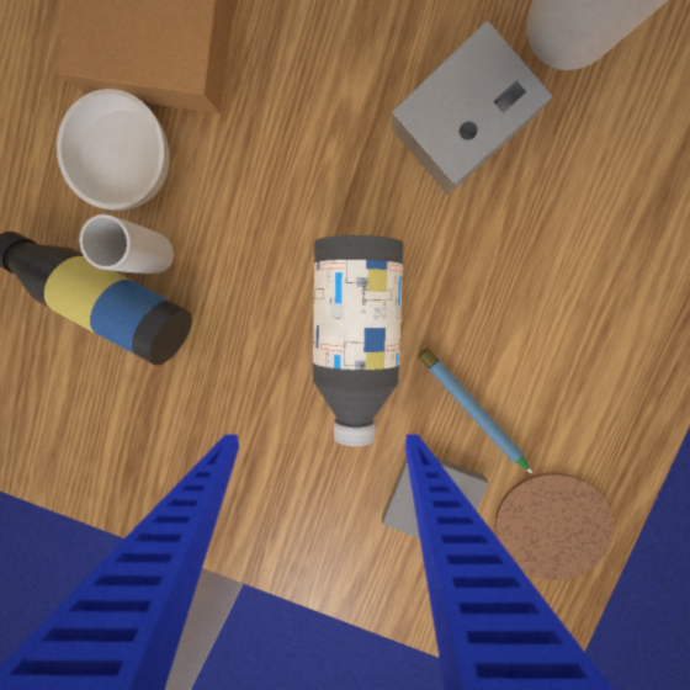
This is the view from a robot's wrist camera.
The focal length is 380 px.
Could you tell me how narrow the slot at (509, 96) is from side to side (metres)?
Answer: 0.010
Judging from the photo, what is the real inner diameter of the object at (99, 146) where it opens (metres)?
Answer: 0.080
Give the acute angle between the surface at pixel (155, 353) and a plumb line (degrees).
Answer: 2
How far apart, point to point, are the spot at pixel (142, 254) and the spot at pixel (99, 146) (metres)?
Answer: 0.115
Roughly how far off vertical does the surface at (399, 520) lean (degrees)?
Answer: 90
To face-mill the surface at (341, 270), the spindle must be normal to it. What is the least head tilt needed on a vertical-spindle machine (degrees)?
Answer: 16
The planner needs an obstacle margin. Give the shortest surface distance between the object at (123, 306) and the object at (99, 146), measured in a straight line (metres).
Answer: 0.037
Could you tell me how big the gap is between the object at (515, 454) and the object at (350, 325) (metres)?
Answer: 0.021
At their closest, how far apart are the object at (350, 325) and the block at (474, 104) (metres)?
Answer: 0.052
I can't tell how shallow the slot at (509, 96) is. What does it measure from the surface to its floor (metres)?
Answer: 0.014
